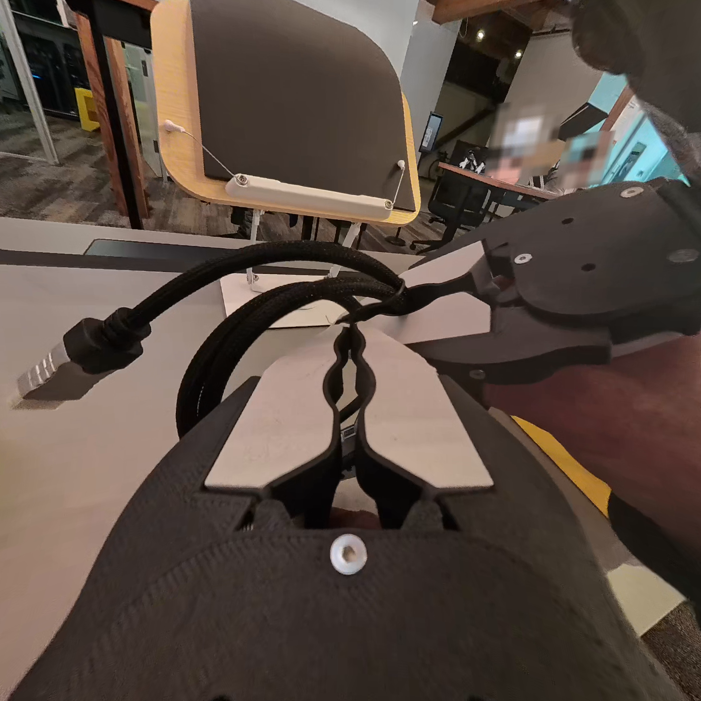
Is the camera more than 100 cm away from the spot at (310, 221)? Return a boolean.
True
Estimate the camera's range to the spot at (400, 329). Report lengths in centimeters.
Close to 13.4 cm.
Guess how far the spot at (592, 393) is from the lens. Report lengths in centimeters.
It's roughly 10.5 cm from the lens.
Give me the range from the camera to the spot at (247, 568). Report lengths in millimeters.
Maybe 47 mm.
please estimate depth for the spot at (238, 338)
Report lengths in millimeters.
101 mm or so.
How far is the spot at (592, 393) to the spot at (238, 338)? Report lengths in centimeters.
I get 12.7 cm.
